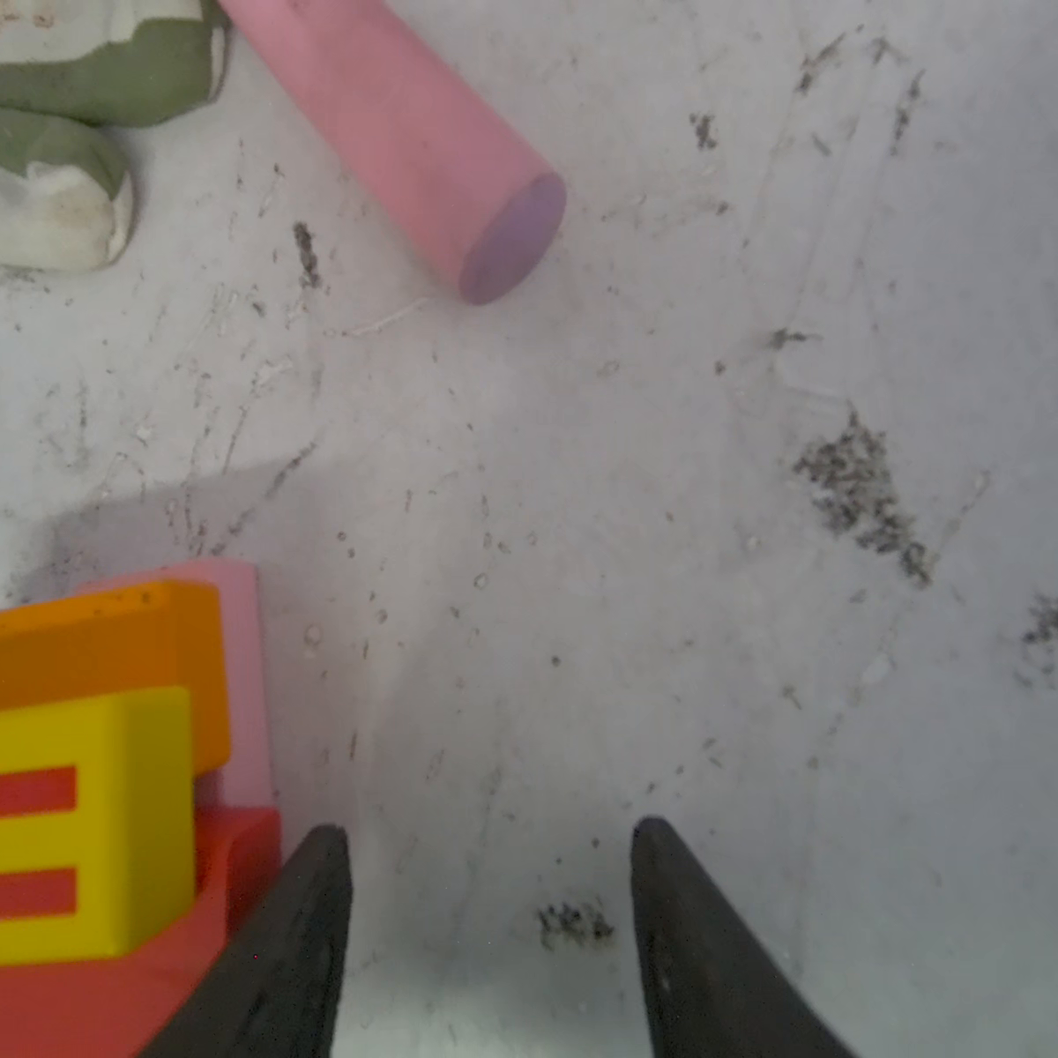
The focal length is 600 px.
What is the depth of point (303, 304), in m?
0.127
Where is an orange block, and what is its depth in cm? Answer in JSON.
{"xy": [137, 637], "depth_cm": 9.1}
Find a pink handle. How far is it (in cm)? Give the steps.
Location: (473, 196)
Endpoints: (345, 163), (453, 71)
Apparent size = sqrt((453 - 345)**2 + (163 - 71)**2) = 142 px
True size ~ 2.3 cm
Distance from the camera = focal length * true size / apparent size = 600 * 2.3 / 142 = 9.7 cm
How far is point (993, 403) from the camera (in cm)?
10.0
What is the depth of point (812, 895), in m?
0.095
